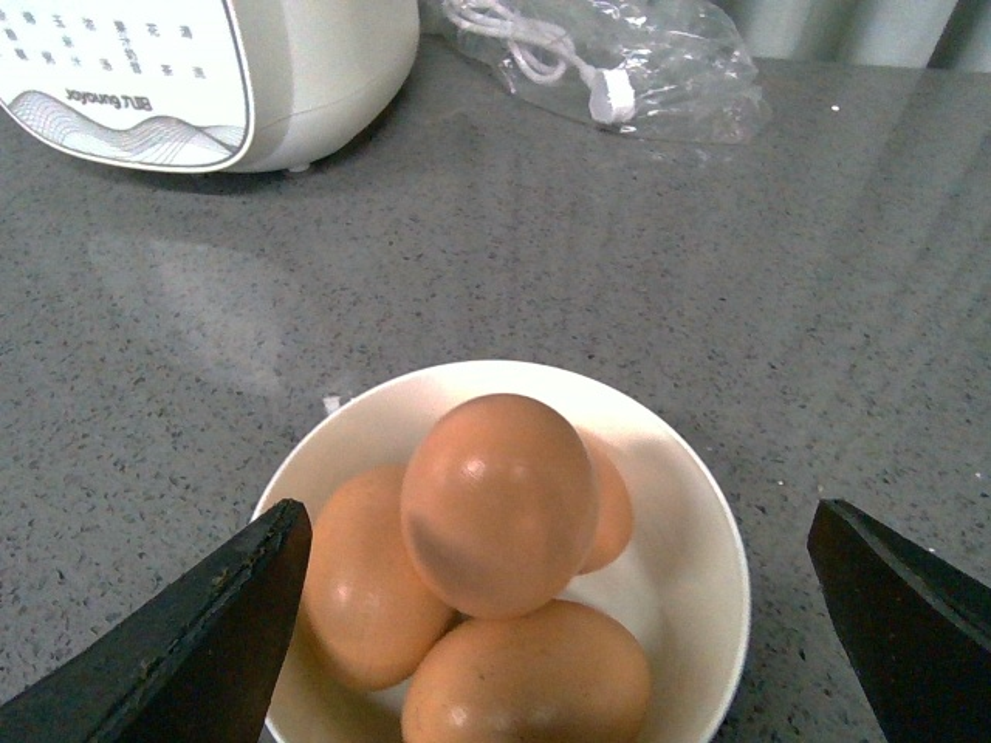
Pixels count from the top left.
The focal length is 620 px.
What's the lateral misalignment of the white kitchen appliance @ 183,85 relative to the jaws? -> Left by 14.9 cm
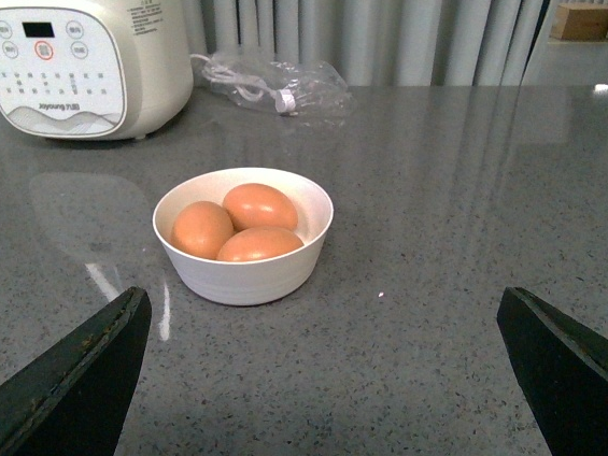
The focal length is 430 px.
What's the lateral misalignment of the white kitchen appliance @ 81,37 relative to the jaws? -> Left by 20.2 cm
